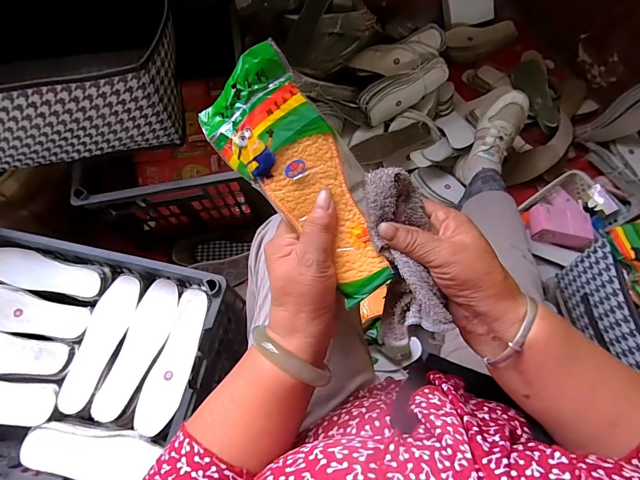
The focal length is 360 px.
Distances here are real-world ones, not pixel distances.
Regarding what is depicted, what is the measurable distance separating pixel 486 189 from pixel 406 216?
579 millimetres

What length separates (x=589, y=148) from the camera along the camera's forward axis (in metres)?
0.958

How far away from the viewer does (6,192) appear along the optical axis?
2.212 feet

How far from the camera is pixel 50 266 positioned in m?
0.653

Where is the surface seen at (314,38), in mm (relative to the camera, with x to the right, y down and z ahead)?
(-14, -538, 965)

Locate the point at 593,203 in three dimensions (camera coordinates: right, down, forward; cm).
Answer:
(62.6, -8.4, 82.8)

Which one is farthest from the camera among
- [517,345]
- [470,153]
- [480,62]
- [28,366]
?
[480,62]

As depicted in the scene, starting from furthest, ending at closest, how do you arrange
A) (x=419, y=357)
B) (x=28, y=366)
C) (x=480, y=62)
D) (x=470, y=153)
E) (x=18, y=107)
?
(x=480, y=62), (x=470, y=153), (x=419, y=357), (x=28, y=366), (x=18, y=107)

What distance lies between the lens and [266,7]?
0.955 metres

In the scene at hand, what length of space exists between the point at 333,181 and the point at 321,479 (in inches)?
8.04

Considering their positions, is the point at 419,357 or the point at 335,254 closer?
the point at 335,254

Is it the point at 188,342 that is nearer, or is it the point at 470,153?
the point at 188,342

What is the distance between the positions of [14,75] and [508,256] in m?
1.074

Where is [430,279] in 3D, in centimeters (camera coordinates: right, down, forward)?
(8.5, 3.0, 27.7)

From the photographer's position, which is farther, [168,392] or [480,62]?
[480,62]

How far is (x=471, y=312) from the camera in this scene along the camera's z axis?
27.7 cm

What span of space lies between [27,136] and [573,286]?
97.7 centimetres

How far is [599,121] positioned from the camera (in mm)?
952

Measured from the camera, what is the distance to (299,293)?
268 millimetres

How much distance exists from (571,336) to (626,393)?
51 mm

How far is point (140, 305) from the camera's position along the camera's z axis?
622 millimetres

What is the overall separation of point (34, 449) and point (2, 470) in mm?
40

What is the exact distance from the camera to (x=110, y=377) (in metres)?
0.585
